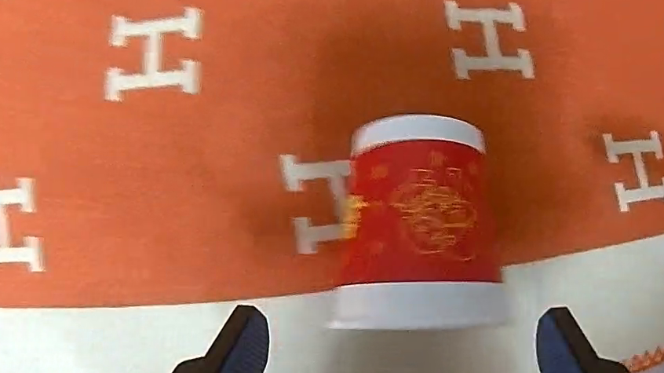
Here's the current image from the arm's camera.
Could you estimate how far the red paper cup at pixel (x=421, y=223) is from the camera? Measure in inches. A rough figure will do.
7 in
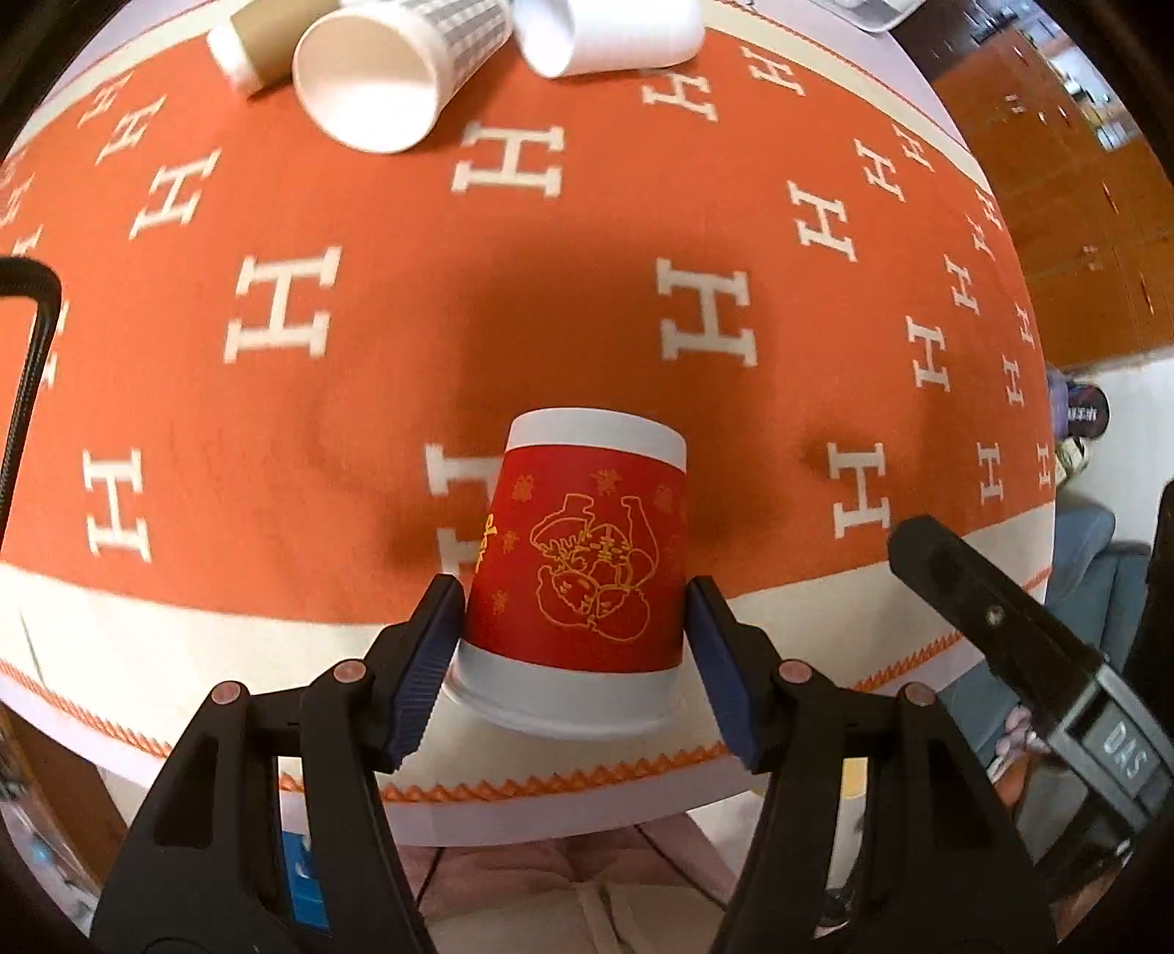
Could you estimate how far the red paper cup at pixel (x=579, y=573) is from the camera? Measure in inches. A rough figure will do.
4 in
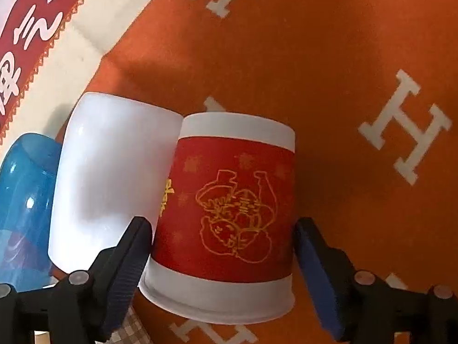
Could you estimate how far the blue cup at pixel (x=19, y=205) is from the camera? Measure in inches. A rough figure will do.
5 in
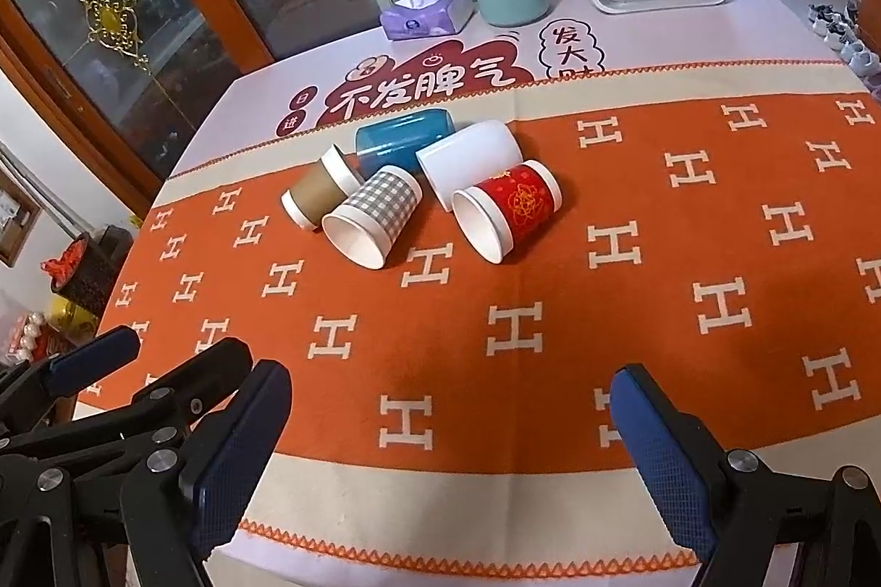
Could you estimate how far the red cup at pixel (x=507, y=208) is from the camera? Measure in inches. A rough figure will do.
14 in
